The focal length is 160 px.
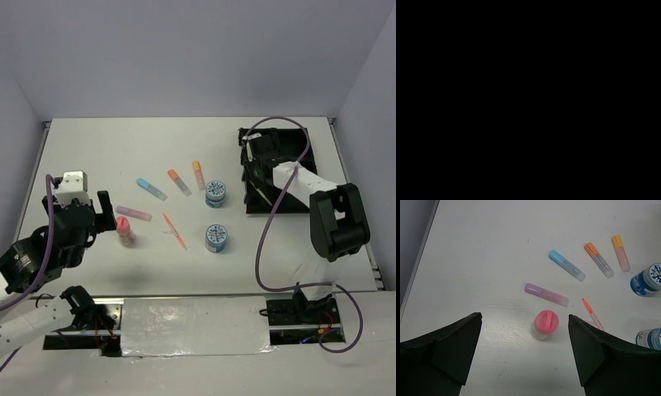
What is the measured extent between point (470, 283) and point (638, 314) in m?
0.45

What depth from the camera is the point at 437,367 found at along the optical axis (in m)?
0.08

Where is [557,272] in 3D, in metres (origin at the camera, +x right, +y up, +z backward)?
(0.075, 0.076, -0.447)

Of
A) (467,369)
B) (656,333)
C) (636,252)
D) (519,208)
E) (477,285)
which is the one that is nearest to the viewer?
(467,369)

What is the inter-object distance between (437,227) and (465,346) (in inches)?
19.74

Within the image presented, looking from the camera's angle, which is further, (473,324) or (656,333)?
(656,333)

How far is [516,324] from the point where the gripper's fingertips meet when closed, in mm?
256

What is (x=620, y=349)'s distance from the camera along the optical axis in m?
0.07

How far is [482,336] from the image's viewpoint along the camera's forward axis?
0.39 m

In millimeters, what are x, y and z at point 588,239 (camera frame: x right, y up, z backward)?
(177, 183, -484)

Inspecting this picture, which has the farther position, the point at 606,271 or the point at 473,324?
the point at 606,271

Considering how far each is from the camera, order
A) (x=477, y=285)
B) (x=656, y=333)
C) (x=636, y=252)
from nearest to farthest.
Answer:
(x=656, y=333), (x=477, y=285), (x=636, y=252)

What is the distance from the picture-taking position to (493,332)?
392 mm

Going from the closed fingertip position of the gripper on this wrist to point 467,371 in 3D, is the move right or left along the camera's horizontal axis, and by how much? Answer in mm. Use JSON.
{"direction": "left", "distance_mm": 41}

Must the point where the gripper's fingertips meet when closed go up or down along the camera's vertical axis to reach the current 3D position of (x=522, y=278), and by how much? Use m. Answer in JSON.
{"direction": "up", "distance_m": 0.074}

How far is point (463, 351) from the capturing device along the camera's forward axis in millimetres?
112

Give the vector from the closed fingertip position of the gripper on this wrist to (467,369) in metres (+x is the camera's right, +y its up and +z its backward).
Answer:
(-0.041, -0.036, 0.029)

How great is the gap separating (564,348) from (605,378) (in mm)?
325

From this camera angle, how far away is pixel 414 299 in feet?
1.35

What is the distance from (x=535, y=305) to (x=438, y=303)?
251mm

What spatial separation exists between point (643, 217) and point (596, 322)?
0.40m

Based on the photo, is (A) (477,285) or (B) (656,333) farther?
(A) (477,285)

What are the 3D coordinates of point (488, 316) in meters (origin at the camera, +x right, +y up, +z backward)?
(-0.107, -0.042, -0.404)

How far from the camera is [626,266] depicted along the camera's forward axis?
17.75 inches

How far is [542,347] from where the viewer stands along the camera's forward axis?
0.39 meters

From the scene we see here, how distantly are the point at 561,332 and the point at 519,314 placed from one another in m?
0.12

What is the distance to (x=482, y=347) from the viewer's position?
38.1 cm
